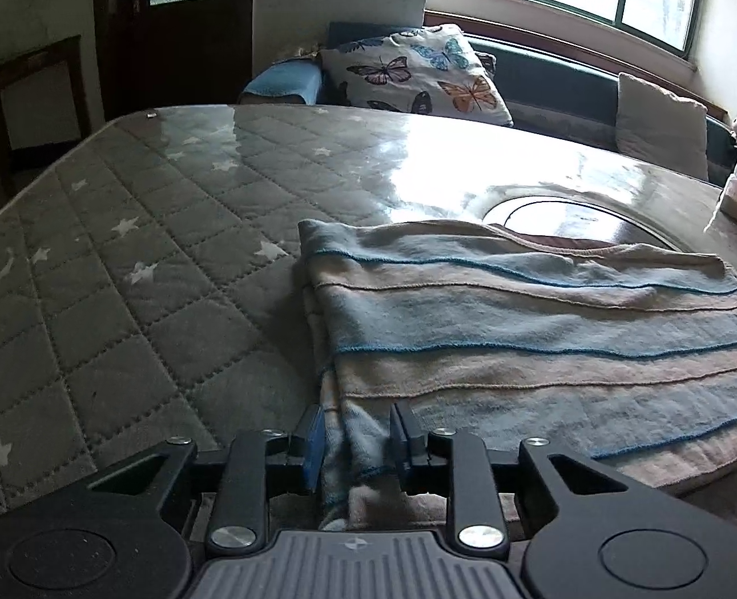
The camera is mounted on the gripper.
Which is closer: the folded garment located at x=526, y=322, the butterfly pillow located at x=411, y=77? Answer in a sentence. That would be the folded garment.
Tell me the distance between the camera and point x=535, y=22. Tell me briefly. Depth: 201 cm.
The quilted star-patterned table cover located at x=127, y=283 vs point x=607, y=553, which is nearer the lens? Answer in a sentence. That's point x=607, y=553.
